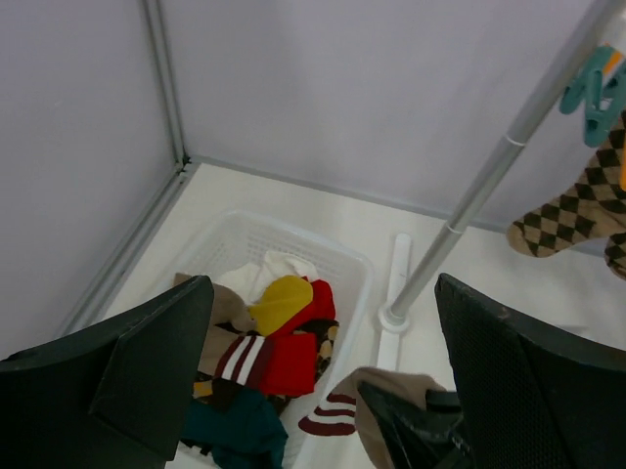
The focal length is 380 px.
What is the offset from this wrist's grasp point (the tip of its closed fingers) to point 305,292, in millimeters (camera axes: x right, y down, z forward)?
(-19, 66, 419)

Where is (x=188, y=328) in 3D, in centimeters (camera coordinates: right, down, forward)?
(-4.2, 3.0, 12.4)

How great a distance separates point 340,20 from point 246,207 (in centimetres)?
37.3

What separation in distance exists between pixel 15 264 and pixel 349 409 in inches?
18.31

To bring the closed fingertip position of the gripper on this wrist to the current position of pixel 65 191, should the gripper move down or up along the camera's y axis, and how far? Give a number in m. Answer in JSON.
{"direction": "up", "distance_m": 0.081}

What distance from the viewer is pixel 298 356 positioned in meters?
0.52

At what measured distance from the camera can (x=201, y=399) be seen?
0.46 meters

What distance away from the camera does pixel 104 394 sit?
7.8 centimetres

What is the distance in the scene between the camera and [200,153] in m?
0.85

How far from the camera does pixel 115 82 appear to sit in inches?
23.34

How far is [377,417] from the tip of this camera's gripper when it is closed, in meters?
0.16

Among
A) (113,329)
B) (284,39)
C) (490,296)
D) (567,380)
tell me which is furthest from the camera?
(490,296)

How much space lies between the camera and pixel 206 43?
0.66 meters

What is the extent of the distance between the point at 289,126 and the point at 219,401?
511mm

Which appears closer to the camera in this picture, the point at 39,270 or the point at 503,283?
the point at 39,270

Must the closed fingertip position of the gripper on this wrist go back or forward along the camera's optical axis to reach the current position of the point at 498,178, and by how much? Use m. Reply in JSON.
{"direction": "forward", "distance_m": 0.222}

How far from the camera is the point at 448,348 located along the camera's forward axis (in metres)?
0.14

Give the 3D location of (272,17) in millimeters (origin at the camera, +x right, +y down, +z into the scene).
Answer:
(-73, -349, 607)

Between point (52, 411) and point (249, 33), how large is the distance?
0.68m

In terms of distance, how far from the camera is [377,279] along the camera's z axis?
2.255ft

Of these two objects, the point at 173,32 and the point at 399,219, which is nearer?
the point at 173,32

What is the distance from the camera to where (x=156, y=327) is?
10.1 centimetres

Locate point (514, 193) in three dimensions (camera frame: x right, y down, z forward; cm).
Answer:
(39.1, -8.2, 75.8)

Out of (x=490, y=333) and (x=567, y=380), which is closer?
(x=567, y=380)

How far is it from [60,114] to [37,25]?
0.343 feet

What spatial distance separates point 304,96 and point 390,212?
0.29 m

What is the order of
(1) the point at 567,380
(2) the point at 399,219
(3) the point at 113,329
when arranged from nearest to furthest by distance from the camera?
(1) the point at 567,380 → (3) the point at 113,329 → (2) the point at 399,219
